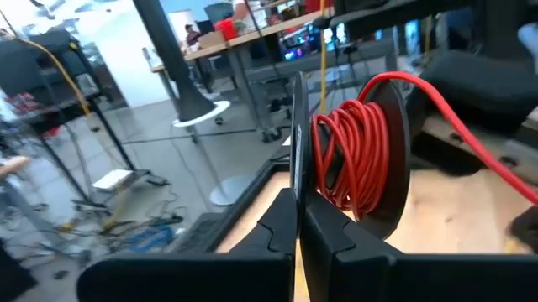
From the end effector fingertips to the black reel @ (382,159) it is 4 cm.
